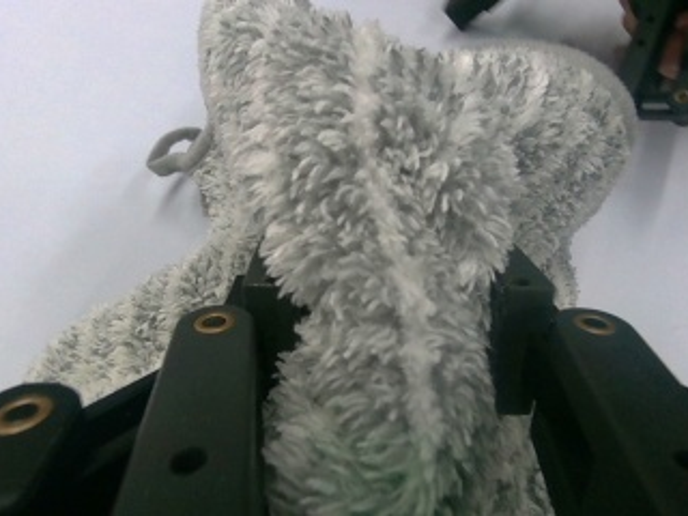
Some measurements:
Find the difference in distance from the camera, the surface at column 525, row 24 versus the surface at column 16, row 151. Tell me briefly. 5.6cm.
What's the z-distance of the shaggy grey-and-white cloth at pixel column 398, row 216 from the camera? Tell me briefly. Roughly 7.7cm from the viewpoint.
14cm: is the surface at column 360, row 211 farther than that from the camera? No.
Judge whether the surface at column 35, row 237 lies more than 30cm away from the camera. No.
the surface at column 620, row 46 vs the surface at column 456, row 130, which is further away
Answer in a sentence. The surface at column 620, row 46 is more distant.
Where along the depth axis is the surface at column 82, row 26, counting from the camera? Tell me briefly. About 25.9cm.
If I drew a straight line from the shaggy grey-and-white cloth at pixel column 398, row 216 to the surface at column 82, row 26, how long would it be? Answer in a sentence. I'd say 26.8cm.
